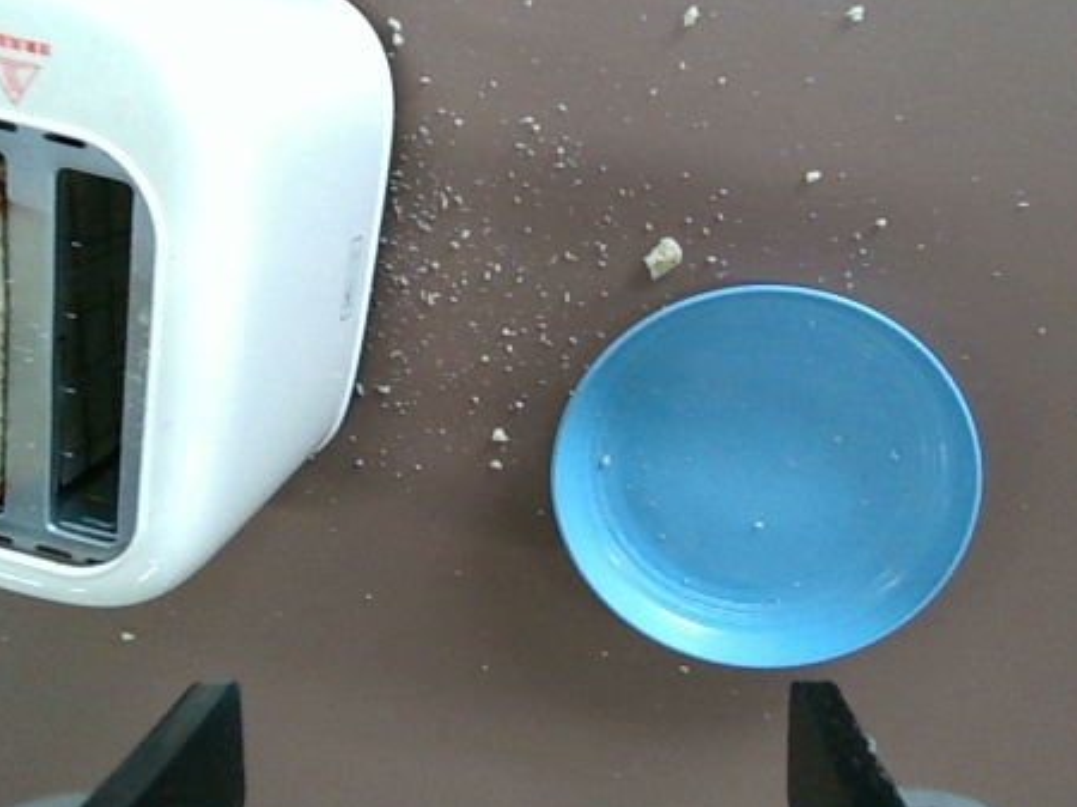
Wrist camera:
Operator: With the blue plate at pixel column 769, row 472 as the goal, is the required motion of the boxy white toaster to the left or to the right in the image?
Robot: Right
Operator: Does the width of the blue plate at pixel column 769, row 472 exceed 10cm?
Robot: Yes
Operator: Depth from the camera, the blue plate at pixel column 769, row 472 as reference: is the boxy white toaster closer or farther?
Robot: Closer
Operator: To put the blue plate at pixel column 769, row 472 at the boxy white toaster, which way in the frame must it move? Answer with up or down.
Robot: Up
